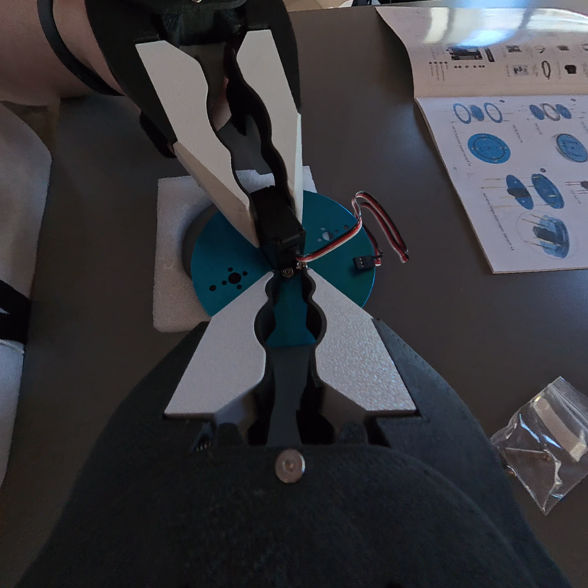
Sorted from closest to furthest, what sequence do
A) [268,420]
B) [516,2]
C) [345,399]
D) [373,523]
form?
[373,523] → [345,399] → [268,420] → [516,2]

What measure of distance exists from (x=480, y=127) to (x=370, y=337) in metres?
0.285

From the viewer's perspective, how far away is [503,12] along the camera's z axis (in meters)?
0.330

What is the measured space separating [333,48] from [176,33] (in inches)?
10.46

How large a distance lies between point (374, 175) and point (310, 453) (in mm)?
223

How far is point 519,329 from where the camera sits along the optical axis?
0.164 metres

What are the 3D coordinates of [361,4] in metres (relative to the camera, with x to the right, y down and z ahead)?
(0.711, -3.066, 2.609)

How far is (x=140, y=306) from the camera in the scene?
0.161 metres

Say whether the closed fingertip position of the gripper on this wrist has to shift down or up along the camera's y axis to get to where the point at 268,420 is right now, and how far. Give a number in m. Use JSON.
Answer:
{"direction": "down", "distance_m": 0.084}

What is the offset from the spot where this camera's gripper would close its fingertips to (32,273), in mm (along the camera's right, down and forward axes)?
(-176, -1, 14)

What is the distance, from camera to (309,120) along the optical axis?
0.241 metres

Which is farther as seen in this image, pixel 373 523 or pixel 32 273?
pixel 32 273

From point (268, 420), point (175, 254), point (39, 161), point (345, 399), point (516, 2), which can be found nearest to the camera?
point (345, 399)

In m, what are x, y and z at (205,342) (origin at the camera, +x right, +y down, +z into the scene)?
(-0.031, 0.017, 0.085)

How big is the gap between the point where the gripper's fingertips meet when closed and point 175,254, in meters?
0.081

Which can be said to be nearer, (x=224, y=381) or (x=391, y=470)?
(x=391, y=470)

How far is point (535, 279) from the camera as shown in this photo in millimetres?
180

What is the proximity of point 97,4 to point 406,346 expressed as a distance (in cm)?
18.5

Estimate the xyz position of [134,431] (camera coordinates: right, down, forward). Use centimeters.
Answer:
(-3.9, 3.3, 6.0)

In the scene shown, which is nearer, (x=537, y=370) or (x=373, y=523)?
(x=373, y=523)

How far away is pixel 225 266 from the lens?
160mm

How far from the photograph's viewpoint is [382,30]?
315mm

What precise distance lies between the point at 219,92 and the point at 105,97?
0.175m

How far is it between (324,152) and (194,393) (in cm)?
22.7

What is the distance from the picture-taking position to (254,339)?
86mm

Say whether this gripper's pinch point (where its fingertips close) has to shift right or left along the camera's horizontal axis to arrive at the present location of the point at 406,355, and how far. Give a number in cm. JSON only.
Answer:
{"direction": "right", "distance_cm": 3.8}

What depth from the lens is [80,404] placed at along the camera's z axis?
0.138 metres
